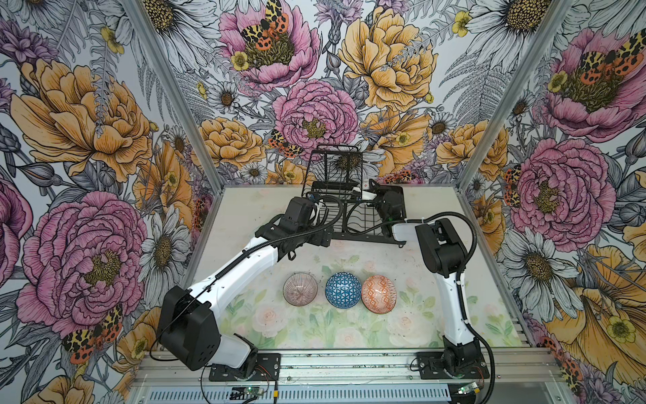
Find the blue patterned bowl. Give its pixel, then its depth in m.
(343, 289), 0.874 m
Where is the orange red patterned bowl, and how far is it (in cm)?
(378, 294), 86.5 cm
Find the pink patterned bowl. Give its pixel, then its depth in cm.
(300, 289), 89.6 cm
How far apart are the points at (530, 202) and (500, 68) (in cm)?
46.9
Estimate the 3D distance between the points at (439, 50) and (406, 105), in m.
0.197
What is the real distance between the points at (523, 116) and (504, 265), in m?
0.549
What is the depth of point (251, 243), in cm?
55.0
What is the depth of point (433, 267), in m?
0.645
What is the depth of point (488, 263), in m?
1.003
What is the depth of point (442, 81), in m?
0.908
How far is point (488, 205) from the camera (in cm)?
109.2
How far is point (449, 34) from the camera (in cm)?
79.9
